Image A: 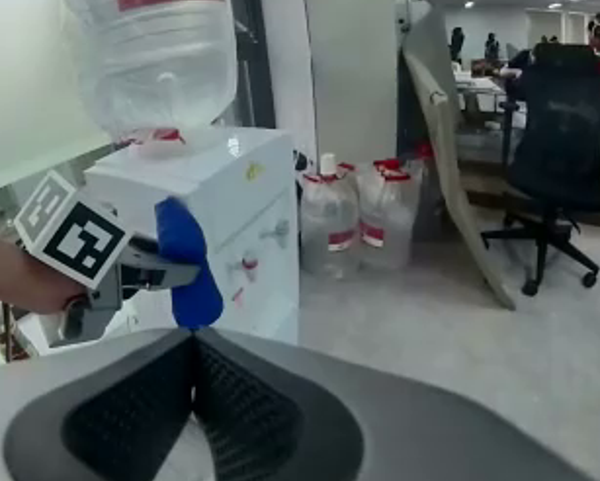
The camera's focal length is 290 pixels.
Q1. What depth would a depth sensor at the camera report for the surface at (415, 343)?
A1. 45.0 in

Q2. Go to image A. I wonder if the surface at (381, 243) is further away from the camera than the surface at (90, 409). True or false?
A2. true

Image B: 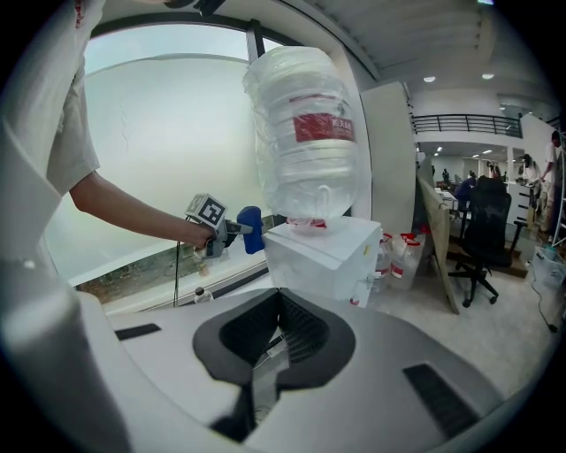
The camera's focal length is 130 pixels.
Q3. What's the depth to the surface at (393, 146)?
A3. 34.9 in

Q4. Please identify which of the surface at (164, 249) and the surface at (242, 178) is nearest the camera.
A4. the surface at (164, 249)

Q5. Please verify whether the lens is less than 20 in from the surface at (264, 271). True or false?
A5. false

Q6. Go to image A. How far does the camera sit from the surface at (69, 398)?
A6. 2.1 in

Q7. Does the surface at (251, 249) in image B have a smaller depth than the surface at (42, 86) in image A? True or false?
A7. true

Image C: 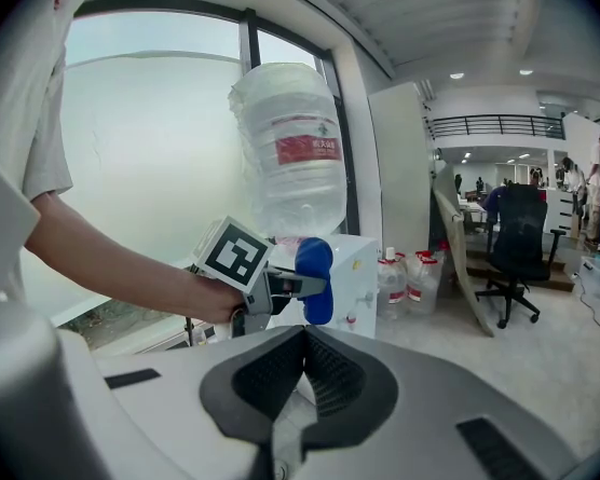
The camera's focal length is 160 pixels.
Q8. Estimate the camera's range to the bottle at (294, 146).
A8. 12.4 in

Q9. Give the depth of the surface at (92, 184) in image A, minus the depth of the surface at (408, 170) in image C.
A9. -26.9 in

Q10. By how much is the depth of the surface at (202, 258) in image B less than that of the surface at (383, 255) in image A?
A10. 43.9 in

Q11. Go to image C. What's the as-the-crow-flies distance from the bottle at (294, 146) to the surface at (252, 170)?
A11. 4.6 in

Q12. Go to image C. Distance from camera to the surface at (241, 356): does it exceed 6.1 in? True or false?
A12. false

